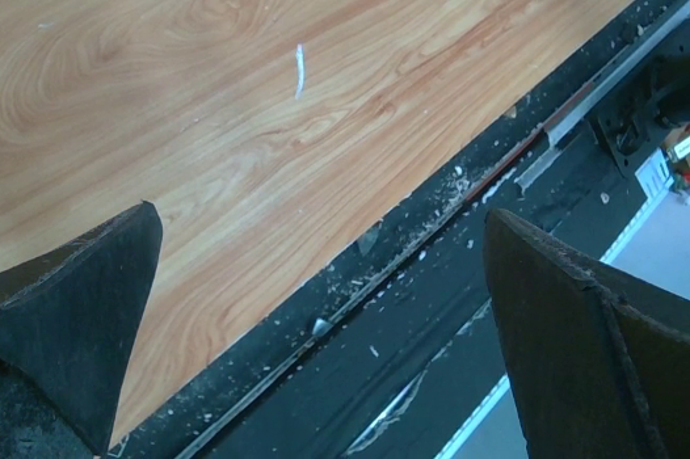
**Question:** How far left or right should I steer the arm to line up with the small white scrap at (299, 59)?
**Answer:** Maybe 1.4 cm to the left.

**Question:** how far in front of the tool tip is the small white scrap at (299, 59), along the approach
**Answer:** Roughly 18.5 cm.

